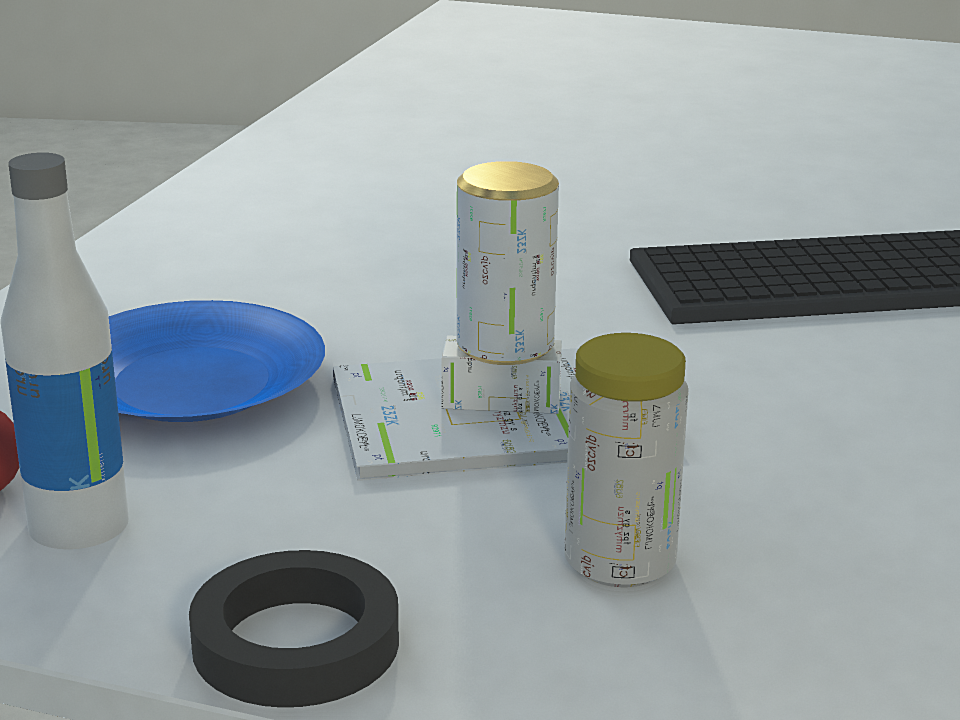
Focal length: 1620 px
### the depth at the jar located at 625,458?
Around 34.9 inches.

### Out of the plate located at 208,358 and the bottle located at 60,371, which is closer in?
The bottle.

### How far into the scene is point 374,618, counting from the camera?
Around 33.8 inches.

